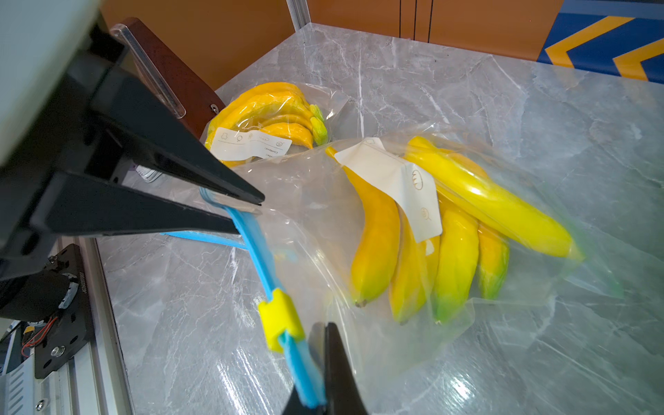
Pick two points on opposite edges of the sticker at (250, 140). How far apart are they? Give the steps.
True size ≈ 4.6 cm
Endpoints: (249, 157), (252, 130)
Size in the image = √((252 − 249)² + (157 − 130)²) = 27 px
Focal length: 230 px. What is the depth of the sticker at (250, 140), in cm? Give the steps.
Depth = focal length × true size ÷ size in the image = 230 × 4.6 ÷ 27 = 39.2 cm
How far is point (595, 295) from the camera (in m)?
0.208
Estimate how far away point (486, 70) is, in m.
0.401
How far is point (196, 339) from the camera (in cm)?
27.6
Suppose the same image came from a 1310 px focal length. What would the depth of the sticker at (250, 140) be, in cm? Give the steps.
Depth = focal length × true size ÷ size in the image = 1310 × 4.6 ÷ 27 = 223.2 cm
